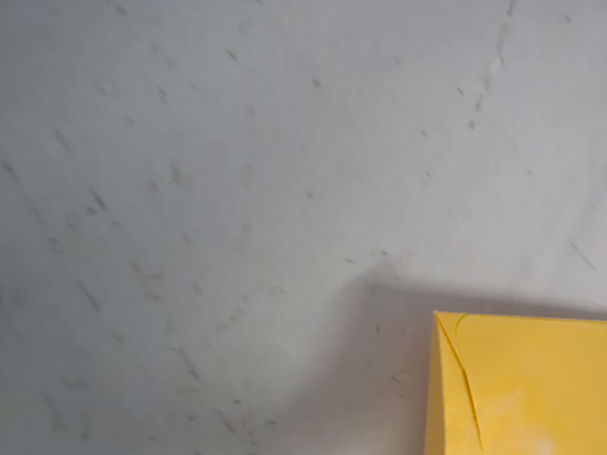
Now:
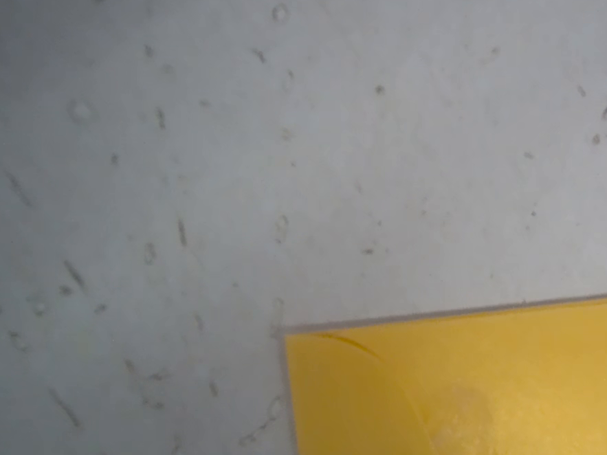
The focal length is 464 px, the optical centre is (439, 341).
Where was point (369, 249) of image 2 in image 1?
[310, 193]
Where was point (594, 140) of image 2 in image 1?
[470, 125]
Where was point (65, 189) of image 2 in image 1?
[94, 140]
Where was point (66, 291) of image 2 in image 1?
[92, 211]
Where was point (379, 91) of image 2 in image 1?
[317, 84]
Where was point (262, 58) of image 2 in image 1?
[234, 57]
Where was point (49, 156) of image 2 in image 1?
[84, 117]
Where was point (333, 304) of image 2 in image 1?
[285, 231]
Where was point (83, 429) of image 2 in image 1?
[101, 313]
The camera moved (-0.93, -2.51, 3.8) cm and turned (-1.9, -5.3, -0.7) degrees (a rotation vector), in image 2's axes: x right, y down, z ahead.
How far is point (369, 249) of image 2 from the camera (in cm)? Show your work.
In image 1: (310, 193)
Lens distortion: small, but non-square pixels can throw off triangulation
Estimated depth ≈ 8.7 cm
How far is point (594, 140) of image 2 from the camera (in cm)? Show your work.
In image 1: (470, 125)
Lens distortion: small, but non-square pixels can throw off triangulation
Estimated depth ≈ 9.4 cm
